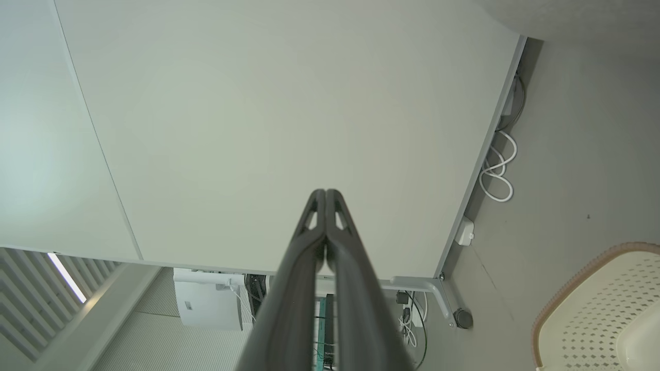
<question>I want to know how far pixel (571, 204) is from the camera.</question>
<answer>51.8 centimeters, roughly.</answer>
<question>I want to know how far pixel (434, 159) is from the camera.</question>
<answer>75.7 centimeters, roughly.</answer>
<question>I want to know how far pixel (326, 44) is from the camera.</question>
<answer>61.0 centimeters, roughly.</answer>
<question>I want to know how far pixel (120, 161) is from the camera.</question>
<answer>76.9 centimeters, roughly.</answer>
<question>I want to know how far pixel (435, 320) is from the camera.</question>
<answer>112.5 centimeters, roughly.</answer>
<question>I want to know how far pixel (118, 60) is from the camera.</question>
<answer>62.3 centimeters, roughly.</answer>
